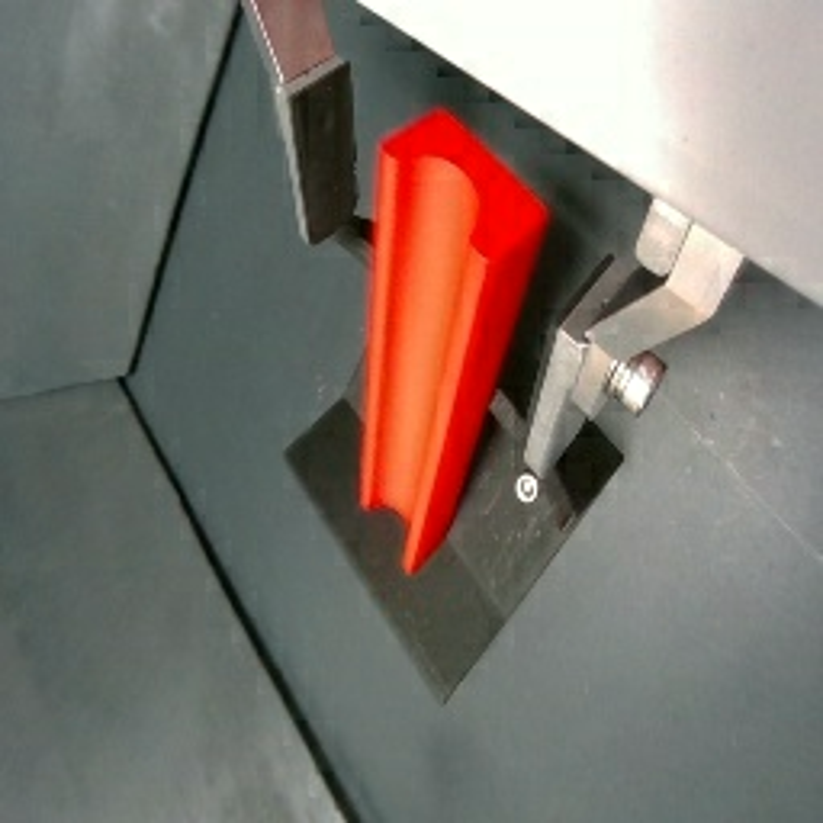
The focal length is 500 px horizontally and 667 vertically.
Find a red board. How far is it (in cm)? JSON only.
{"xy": [458, 239], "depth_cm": 13.3}
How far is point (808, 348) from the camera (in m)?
0.169
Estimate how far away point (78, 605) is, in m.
0.342
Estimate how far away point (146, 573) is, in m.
0.349
